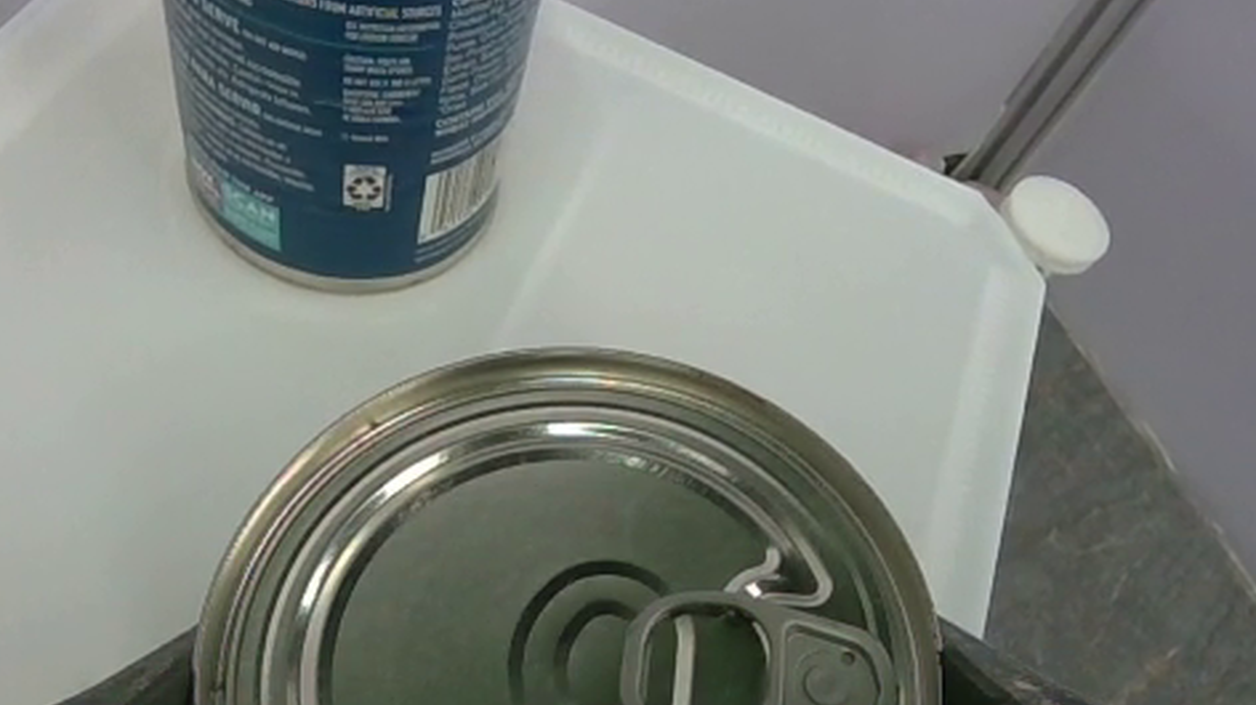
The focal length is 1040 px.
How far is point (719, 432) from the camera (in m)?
0.117
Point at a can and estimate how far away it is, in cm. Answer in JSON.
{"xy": [352, 1], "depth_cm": 19.3}
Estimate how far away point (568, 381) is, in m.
0.118
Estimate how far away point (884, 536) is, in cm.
11.3
